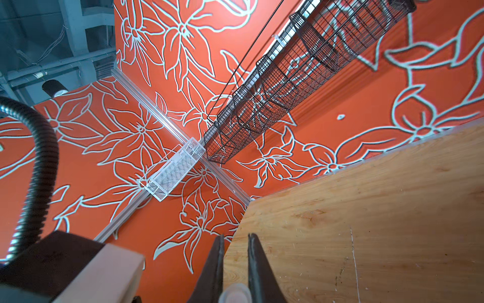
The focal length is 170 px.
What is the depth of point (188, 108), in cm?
76.1
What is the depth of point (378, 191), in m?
0.39
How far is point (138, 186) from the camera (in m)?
0.72
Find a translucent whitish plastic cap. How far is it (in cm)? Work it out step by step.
Location: (241, 289)
Edge pixels: (222, 293), (250, 293)
Size in pixels = 250 - 222 = 28 px
Actual size ~ 1.0 cm
Depth = focal length * actual size / size in pixels = 170 * 1.0 / 28 = 6.1 cm
